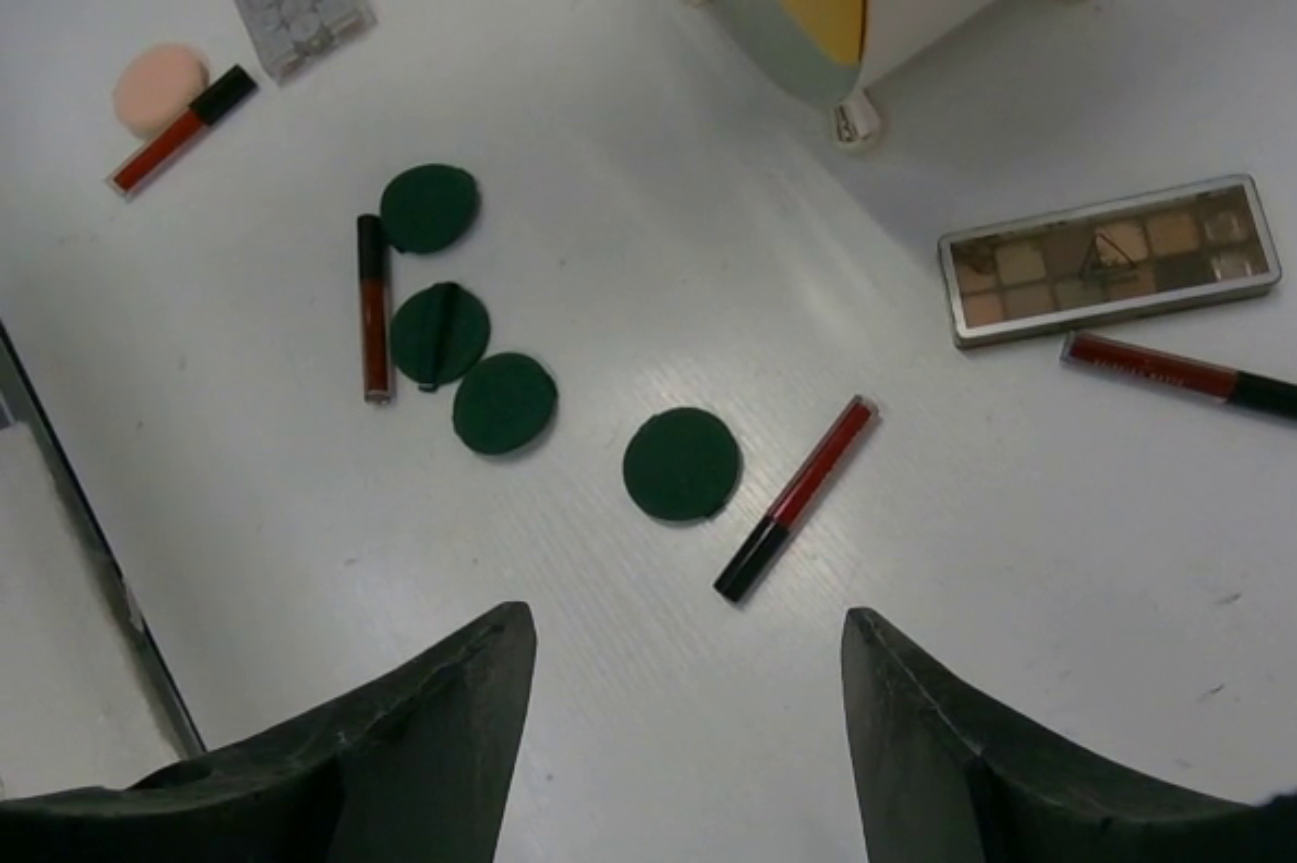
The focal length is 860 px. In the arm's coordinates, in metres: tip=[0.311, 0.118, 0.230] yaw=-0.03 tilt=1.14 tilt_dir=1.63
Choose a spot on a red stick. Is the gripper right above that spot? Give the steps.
Red stick: pixel (798, 495)
Spot straight below the gripper: (805, 694)
Gap right in the picture ≈ 0.001 m
Gap up in the picture ≈ 0.081 m
Picture right, in the arm's axes = (cos(yaw), sin(yaw)) = (cos(-0.03), sin(-0.03)) = (1.000, -0.030)
Picture up, in the arm's axes = (-sin(yaw), cos(yaw)) = (0.030, 1.000)
Move = gap right × picture right + gap up × picture up = 0.001 × (1.000, -0.030) + 0.081 × (0.030, 1.000) = (0.003, 0.081) m
Target = tip + move = (0.311, 0.118) + (0.003, 0.081) = (0.314, 0.199) m
Length of the move = √(0.003² + 0.081²) = 0.081 m
Lined up (within 0.02 m)? 0.081 ≥ 0.02, so no
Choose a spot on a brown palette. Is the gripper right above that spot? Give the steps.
Brown palette: pixel (1108, 260)
Spot straight below the gripper: (805, 694)
Gap right in the picture ≈ 0.135 m
Gap up in the picture ≈ 0.179 m
Picture right, in the arm's axes = (cos(yaw), sin(yaw)) = (cos(-0.03), sin(-0.03)) = (1.000, -0.030)
Picture up, in the arm's axes = (-sin(yaw), cos(yaw)) = (0.030, 1.000)
Move = gap right × picture right + gap up × picture up = 0.135 × (1.000, -0.030) + 0.179 × (0.030, 1.000) = (0.140, 0.175) m
Target = tip + move = (0.311, 0.118) + (0.140, 0.175) = (0.451, 0.293) m
Length of the move = √(0.140² + 0.175²) = 0.224 m
Lined up (within 0.02 m)? 0.224 ≥ 0.02, so no
